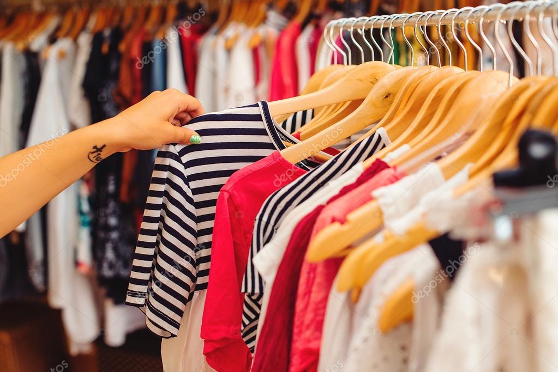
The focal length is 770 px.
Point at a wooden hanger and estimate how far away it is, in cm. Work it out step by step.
Position in the image: (481, 134)
Edges: (356, 284), (543, 77)
Apparent size = sqrt((543 - 356)^2 + (284 - 77)^2) = 279 px
True size ≈ 28.0 cm
Distance from the camera = focal length * true size / apparent size = 770 * 28.0 / 279 = 77.3 cm
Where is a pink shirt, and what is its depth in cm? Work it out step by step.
Position in the image: (355, 199)
Edges: (312, 232), (397, 170)
Apparent size = sqrt((397 - 312)^2 + (232 - 170)^2) = 105 px
True size ≈ 10.8 cm
Distance from the camera = focal length * true size / apparent size = 770 * 10.8 / 105 = 79.2 cm
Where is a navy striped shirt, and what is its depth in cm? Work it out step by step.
Position in the image: (193, 208)
Edges: (146, 322), (251, 104)
Apparent size = sqrt((251 - 146)^2 + (322 - 104)^2) = 242 px
True size ≈ 29.5 cm
Distance from the camera = focal length * true size / apparent size = 770 * 29.5 / 242 = 93.9 cm
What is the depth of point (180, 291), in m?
0.93
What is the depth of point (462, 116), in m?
0.85
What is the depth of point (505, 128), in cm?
77.6
